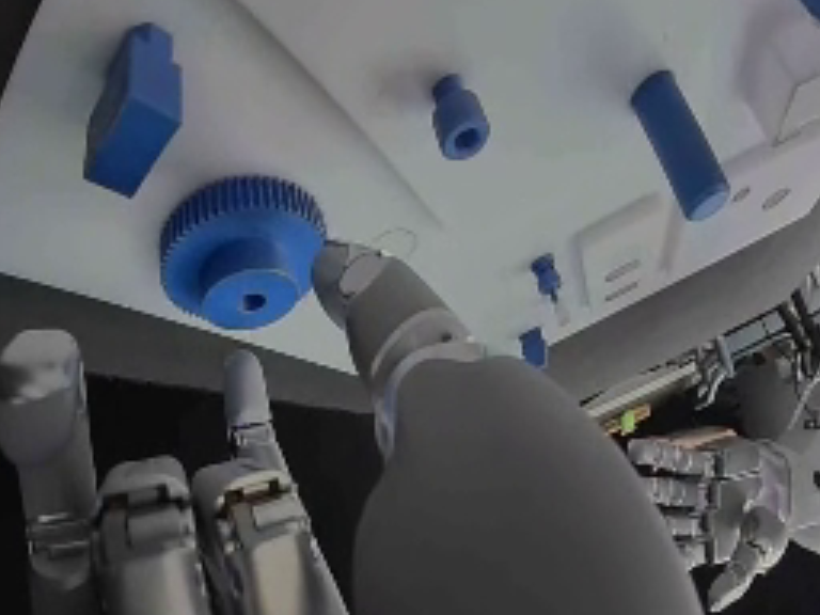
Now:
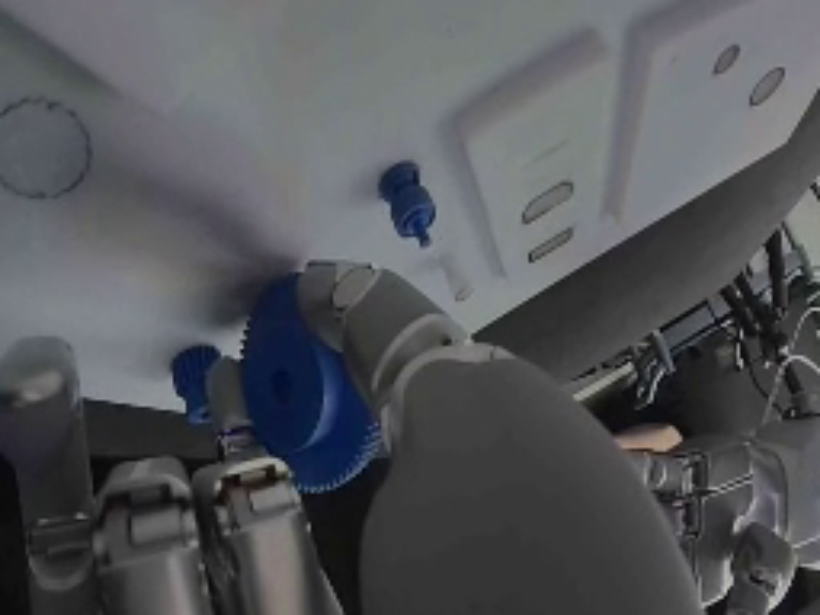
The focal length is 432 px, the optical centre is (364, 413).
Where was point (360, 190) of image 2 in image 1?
[520, 268]
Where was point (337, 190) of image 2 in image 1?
[505, 266]
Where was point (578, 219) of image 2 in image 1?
[641, 276]
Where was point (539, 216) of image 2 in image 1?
[616, 277]
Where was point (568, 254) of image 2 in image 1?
[632, 294]
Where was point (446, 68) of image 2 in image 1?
[577, 218]
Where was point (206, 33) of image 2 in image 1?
[491, 223]
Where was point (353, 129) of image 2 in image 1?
[527, 243]
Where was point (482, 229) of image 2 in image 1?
[580, 282]
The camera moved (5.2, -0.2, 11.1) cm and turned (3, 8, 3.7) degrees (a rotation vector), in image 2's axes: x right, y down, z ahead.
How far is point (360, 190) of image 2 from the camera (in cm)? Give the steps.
Match in image 1: (520, 268)
Lens distortion: too large to triangulate
Depth by eye ≈ 12.8 cm
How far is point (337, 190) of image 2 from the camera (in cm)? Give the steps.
Match in image 1: (505, 266)
Lens distortion: too large to triangulate
Depth by eye ≈ 12.5 cm
